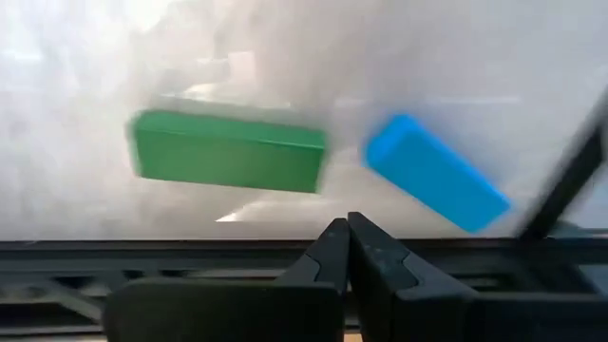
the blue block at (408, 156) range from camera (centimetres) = 12.6
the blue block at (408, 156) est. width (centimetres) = 2.5
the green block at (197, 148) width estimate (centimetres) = 2.6
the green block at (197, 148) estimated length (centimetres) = 6.9
